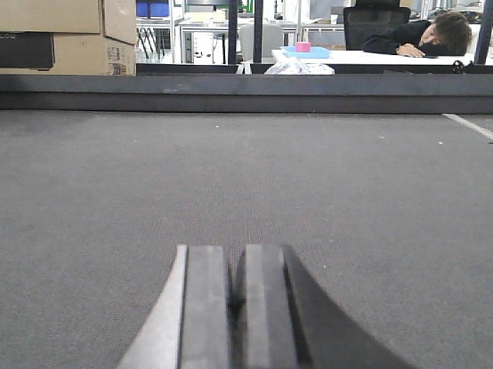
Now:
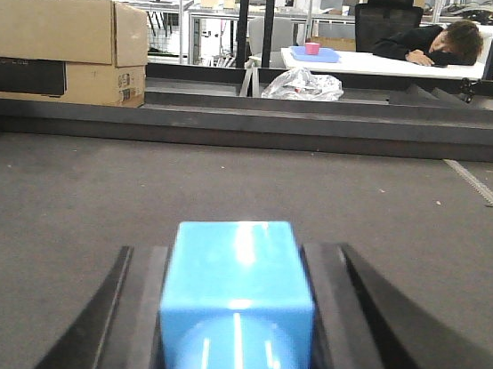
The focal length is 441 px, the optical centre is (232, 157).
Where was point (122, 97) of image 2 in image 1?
[112, 70]
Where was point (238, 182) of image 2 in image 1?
[233, 136]
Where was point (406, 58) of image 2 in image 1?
[396, 52]
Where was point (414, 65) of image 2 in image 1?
[405, 57]
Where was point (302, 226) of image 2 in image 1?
[301, 164]
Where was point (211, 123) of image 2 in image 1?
[203, 88]
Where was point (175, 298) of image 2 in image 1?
out of view
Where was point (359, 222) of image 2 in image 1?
[360, 159]
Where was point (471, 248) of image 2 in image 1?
[478, 173]
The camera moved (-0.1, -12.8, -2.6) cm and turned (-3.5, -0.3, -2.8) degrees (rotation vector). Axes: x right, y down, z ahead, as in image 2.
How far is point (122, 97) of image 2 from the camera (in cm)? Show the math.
Match in image 1: (112, 70)
Lens distortion: small
Corrected for the turn = (112, 70) rotated by (3.5, 0.3, 2.8) degrees = (118, 36)
Shift in y = 36 - 97 = -61 px
Pixels from centre = 36 - 157 = -121 px
Depth = (focal length * move down - pixels from centre * move ahead) / shift = (441 * (-12.8) - (-121) * (-2.6)) / (-61) = (-5644.8 - 314.6) / (-61) = -5959.4 / (-61) = 97.7 cm
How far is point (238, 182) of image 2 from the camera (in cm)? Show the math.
Match in image 1: (233, 136)
Lens distortion: small
Corrected for the turn = (233, 136) rotated by (3.5, 0.3, 2.8) degrees = (237, 109)
Shift in y = 109 - 182 = -73 px
Pixels from centre = 109 - 157 = -48 px
Depth = (focal length * move down - pixels from centre * move ahead) / shift = (441 * (-12.8) - (-48) * (-2.6)) / (-73) = (-5644.8 - 124.8) / (-73) = -5769.6 / (-73) = 79.0 cm
